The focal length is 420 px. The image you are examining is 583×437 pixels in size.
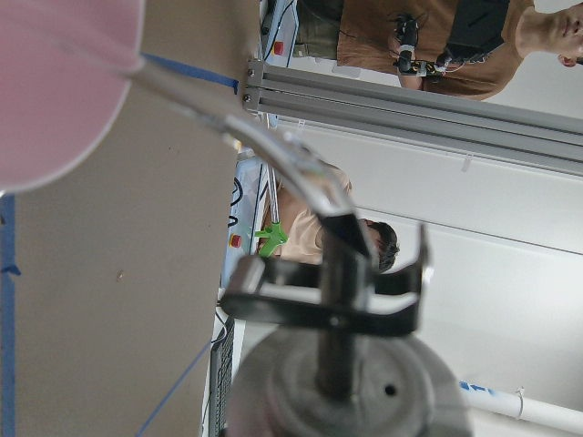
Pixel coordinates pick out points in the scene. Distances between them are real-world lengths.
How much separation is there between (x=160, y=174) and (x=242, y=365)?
24.3 centimetres

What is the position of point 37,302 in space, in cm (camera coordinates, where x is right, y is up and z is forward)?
(-16.2, -5.5, 26.8)

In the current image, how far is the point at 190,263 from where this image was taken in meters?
0.520

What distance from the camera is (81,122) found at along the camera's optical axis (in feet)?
0.329

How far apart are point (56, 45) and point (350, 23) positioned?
149.2 centimetres

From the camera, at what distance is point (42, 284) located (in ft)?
0.879

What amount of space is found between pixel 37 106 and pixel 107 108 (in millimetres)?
19

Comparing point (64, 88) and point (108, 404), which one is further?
point (108, 404)

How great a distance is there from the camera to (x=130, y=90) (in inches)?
12.46

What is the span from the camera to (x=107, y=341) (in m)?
0.363

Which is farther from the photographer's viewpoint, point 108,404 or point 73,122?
point 108,404

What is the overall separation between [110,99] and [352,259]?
0.338ft

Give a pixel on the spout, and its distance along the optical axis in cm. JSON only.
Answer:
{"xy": [274, 150], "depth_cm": 20.3}

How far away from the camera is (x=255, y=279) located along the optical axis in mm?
189

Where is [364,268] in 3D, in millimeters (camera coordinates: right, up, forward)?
(28, -20, 166)

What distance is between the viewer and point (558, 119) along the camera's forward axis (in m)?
0.508

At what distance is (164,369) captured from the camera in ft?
1.677

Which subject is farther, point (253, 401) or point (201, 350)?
point (201, 350)
